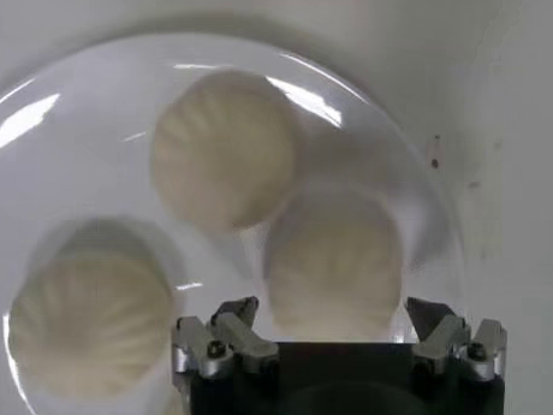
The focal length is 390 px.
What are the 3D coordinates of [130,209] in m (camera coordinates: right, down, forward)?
(-0.083, 0.001, 0.236)

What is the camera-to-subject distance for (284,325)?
257 millimetres

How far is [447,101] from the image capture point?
245 millimetres

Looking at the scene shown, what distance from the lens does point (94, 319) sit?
223 millimetres

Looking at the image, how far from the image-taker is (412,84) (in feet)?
0.800

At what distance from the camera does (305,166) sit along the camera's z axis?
23.9cm

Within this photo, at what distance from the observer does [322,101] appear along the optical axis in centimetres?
23.4

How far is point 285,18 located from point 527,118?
171 mm

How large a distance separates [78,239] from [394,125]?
0.199 meters

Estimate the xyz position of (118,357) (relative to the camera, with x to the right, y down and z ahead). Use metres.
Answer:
(-0.086, 0.083, 0.224)

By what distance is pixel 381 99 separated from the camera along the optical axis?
9.57 inches

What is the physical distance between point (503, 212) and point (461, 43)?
114 millimetres

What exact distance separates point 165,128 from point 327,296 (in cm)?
13.9

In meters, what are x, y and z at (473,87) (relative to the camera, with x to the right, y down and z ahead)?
(0.128, -0.079, 0.246)

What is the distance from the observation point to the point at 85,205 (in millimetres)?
234

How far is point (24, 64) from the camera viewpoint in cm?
23.4

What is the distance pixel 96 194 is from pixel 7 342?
0.094 metres

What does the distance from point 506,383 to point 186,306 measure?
0.219 m
